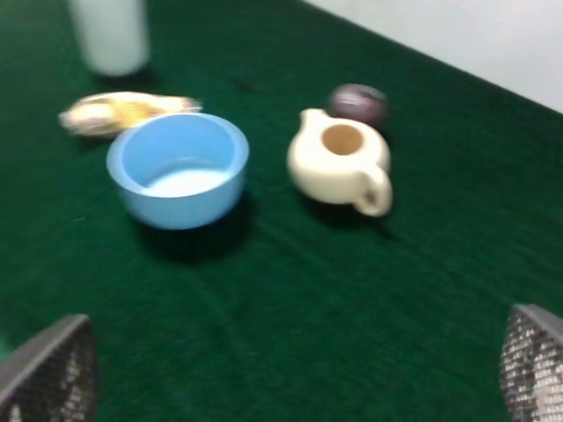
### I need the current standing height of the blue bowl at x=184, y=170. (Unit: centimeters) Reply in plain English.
I'd say 5.5 cm.

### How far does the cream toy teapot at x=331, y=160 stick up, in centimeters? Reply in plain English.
I'd say 5.7 cm.

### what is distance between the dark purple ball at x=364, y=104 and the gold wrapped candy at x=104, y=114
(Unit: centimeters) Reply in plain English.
27.0 cm

